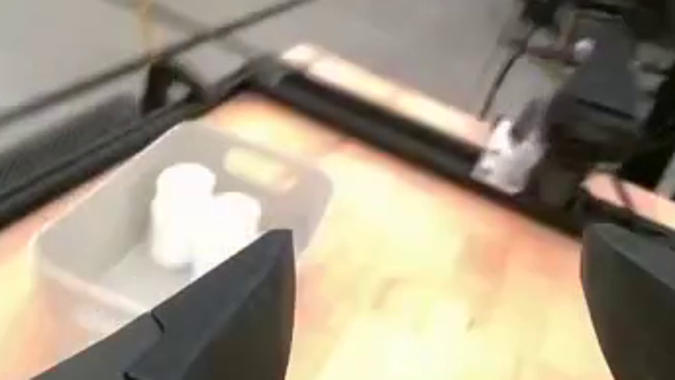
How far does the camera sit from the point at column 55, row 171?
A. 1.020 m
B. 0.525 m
B
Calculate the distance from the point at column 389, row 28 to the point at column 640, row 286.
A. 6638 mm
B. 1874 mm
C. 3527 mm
C
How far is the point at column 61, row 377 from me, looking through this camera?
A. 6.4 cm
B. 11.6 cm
A
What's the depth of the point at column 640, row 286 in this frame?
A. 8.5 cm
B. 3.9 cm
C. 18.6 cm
A
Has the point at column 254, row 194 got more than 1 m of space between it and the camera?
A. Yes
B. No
B
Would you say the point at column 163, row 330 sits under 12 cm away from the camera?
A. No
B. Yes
B
